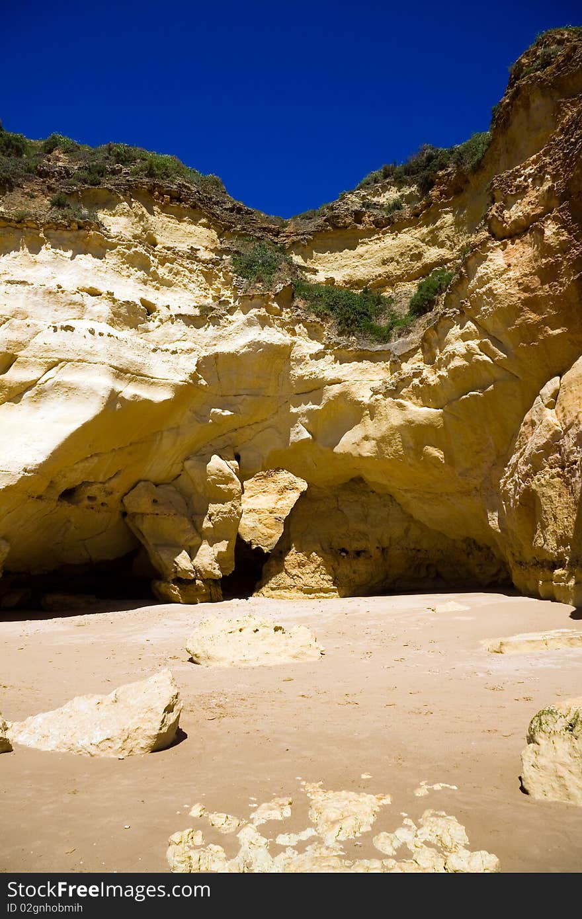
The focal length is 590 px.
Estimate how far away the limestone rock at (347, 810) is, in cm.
236.5
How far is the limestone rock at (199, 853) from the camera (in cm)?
206.1
